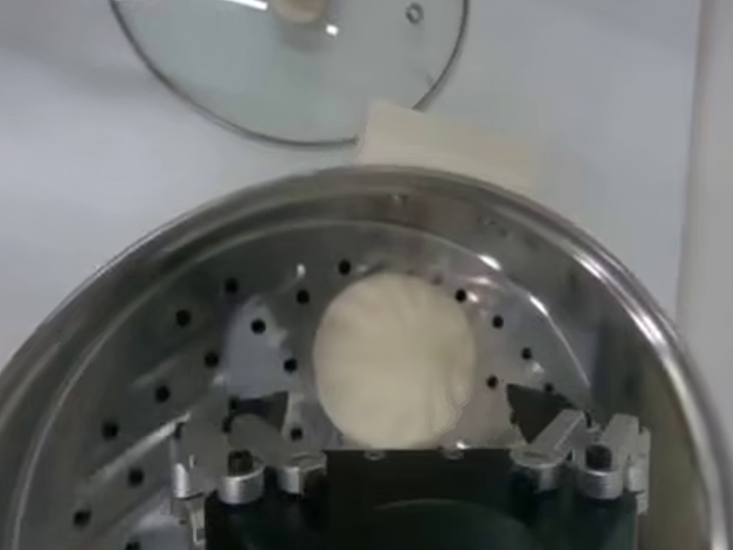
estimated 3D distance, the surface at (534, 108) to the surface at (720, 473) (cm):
33.3
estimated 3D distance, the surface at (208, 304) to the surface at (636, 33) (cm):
47.8
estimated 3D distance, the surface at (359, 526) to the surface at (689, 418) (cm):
17.1
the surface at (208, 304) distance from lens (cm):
24.7
